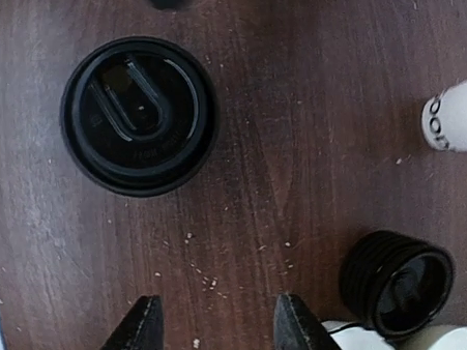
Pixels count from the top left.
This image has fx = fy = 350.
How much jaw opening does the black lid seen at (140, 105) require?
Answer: 83 millimetres
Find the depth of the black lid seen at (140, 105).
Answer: 177 millimetres
